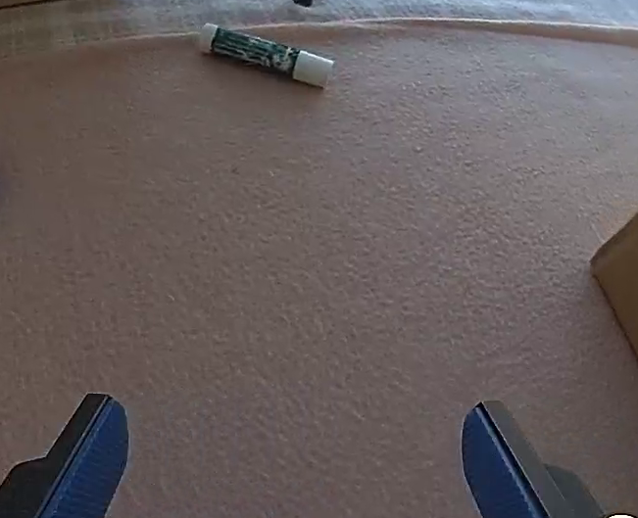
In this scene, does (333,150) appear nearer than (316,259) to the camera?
No

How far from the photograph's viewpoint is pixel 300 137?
28.6 cm

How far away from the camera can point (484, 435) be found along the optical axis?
102mm

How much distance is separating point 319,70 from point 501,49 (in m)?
0.144

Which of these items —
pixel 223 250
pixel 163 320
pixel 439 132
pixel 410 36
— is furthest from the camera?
pixel 410 36

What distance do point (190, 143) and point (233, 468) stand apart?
148 mm

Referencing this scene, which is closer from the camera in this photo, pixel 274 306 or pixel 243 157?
pixel 274 306

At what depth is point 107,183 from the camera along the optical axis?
24.9cm

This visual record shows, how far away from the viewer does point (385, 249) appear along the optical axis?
265 millimetres

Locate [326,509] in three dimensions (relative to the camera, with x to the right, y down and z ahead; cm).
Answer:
(0.3, 8.9, 20.2)

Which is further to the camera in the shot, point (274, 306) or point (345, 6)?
point (345, 6)

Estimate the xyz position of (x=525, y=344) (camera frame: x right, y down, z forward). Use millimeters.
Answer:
(92, 38, 257)

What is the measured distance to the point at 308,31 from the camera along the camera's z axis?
326 millimetres

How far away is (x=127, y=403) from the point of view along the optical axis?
205 mm

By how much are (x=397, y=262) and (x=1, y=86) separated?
21.1cm

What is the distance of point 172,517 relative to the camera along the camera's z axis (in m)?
0.188

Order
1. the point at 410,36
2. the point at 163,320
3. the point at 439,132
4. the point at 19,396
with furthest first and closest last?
the point at 410,36 → the point at 439,132 → the point at 163,320 → the point at 19,396

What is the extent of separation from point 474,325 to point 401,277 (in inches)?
1.52

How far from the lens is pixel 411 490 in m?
0.213

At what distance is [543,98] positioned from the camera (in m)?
0.352

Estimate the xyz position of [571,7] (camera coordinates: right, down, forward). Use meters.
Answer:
(0.212, -0.207, 0.439)

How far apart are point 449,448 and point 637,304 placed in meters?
0.119

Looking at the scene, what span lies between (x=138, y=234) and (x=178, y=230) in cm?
1.7
